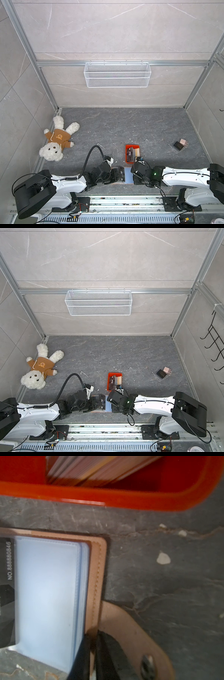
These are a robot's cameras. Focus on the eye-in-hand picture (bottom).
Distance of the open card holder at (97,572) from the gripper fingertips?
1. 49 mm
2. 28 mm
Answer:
1. 49 mm
